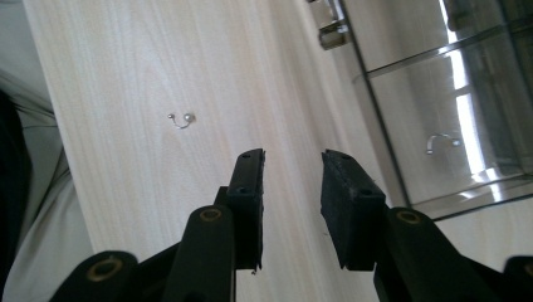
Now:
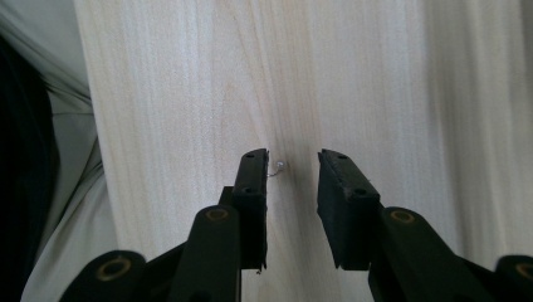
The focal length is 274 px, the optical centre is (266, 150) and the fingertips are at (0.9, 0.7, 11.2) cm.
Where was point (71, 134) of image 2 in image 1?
[40, 143]
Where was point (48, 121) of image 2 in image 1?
[19, 133]
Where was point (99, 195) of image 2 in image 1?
[70, 194]
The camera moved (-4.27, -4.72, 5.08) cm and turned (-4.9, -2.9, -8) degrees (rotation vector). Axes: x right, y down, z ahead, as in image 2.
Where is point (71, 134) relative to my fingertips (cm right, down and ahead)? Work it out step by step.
Same point in image 1: (40, 143)
Lens distortion: small
Corrected for the turn = (40, 143) rotated by (4.9, 2.9, 8) degrees = (65, 91)
Shift in y = 91 − 134 = -43 px
Pixels from centre = 91 − 150 = -59 px
Depth = (focal length × move down − pixels from centre × move ahead) / shift = (274 × (-4.72) − (-59) × 5.08) / (-43) = (-1293.28 − (-299.72)) / (-43) = -993.56 / (-43) = 23.1 cm
Right of the camera = (x − centre x) × depth / focal length = (71 − 266) × 23.1 / 274 = -16.4 cm
Down from the camera = (y − centre y) × depth / focal length = (134 − 150) × 23.1 / 274 = -1.3 cm
From the fingertips = (right, down, depth) − fingertips = (-16.4, -1.3, 23.1) − (0.9, 0.7, 11.2) = (-17.3, -2.0, 11.9) cm
Is that point where the fingertips would close? no
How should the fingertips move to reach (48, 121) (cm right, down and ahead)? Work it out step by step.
Same point in image 1: (19, 133)
Lens distortion: small
Corrected for the turn = (19, 133) rotated by (4.9, 2.9, 8) degrees = (46, 78)
Shift in y = 78 − 121 = -43 px
Pixels from centre = 78 − 150 = -72 px
Depth = (focal length × move down − pixels from centre × move ahead) / shift = (274 × (-4.72) − (-72) × 5.08) / (-43) = (-1293.28 − (-365.76)) / (-43) = -927.52 / (-43) = 21.6 cm
Right of the camera ≈ -17.4 cm
Down from the camera ≈ -2.3 cm
From the fingertips = (right, down, depth) − fingertips = (-17.4, -2.3, 21.6) − (0.9, 0.7, 11.2) = (-18.3, -3.0, 10.4) cm
Is that point where the fingertips would close? no
